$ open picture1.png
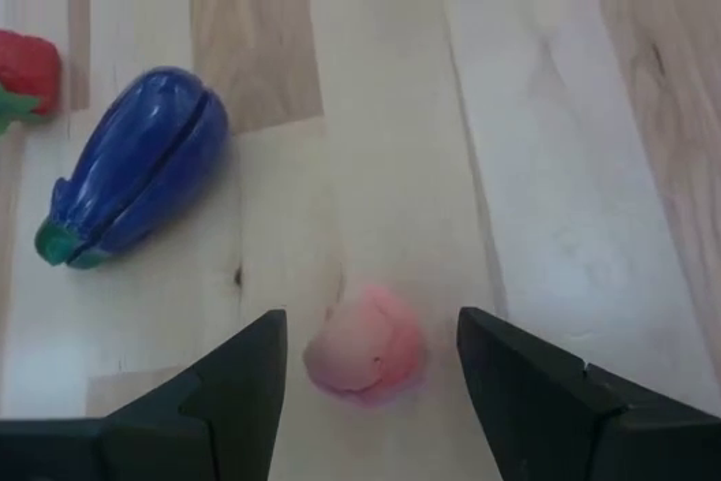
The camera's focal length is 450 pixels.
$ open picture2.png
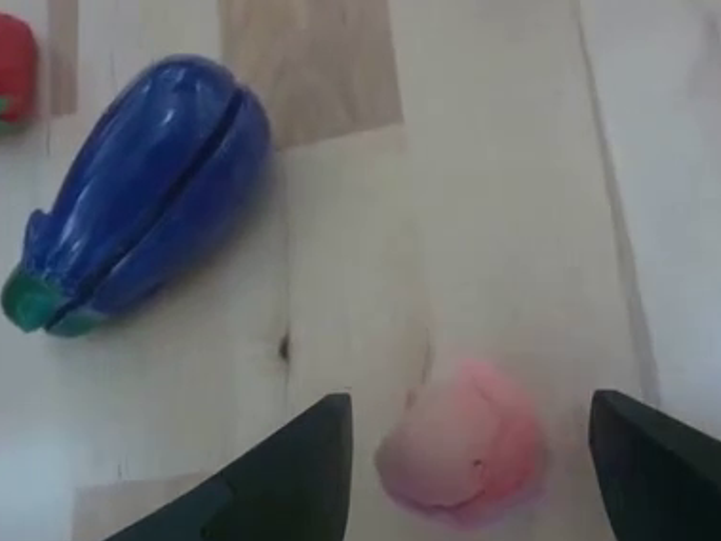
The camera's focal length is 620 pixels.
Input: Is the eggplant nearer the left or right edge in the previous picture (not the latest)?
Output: left
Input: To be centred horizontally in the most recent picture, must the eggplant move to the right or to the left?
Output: right
